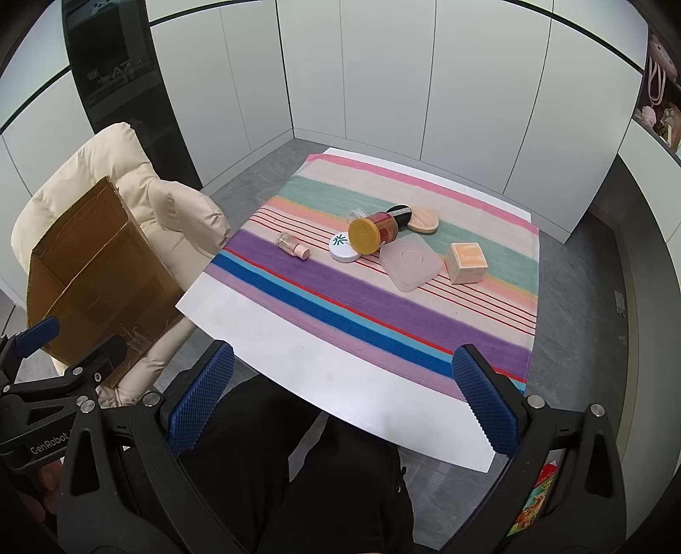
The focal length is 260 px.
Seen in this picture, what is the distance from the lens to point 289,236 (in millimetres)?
437

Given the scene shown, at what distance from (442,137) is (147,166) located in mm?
1212

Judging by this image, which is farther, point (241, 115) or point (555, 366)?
point (241, 115)

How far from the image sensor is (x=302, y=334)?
35.8 centimetres

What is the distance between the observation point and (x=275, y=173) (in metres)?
1.385

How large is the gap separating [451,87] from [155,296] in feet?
4.128

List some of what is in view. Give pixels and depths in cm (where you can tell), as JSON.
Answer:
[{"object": "frosted square lid", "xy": [410, 263], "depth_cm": 39.2}, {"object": "white round compact", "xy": [344, 252], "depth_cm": 41.9}, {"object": "yellow-lidded jar", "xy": [372, 232], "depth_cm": 38.0}, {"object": "small clear bottle", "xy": [293, 245]}, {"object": "peach cube box", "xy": [466, 262], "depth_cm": 36.2}]

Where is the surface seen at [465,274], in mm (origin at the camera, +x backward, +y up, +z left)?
(-369, -9, -190)

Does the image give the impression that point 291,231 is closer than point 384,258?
No

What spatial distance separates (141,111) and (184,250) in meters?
0.823

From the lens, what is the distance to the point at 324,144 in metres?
1.550

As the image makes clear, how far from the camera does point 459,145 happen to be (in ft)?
3.490

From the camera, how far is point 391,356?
332 millimetres

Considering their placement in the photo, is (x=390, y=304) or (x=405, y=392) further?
(x=390, y=304)

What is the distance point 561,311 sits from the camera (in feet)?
2.653

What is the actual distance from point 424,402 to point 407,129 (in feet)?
4.124

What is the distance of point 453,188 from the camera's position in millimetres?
537

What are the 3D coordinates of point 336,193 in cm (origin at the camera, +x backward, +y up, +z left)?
(-53.3, 15.7, 0.9)
